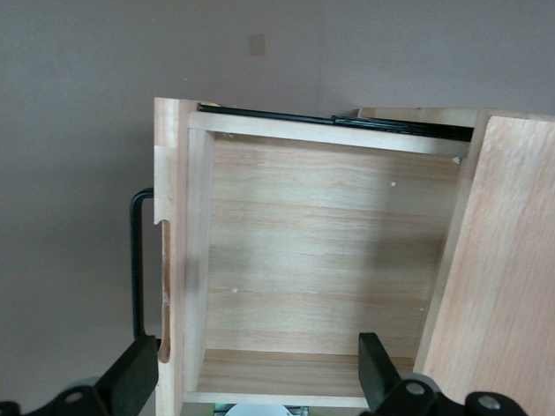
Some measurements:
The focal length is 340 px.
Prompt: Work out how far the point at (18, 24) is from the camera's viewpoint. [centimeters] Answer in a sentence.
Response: The range from the camera to the point at (18, 24) is 49.1 cm.

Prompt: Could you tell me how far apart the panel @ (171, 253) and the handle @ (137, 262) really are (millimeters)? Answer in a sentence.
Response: The Euclidean distance from the panel @ (171, 253) to the handle @ (137, 262) measures 68 mm.

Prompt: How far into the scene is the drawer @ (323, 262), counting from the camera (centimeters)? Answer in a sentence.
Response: The camera is separated from the drawer @ (323, 262) by 38.5 cm.

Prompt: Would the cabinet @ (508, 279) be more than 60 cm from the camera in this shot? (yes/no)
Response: no

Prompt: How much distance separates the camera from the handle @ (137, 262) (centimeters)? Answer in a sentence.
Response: The depth of the handle @ (137, 262) is 31.8 cm.

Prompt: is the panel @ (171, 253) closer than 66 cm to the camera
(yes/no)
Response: yes

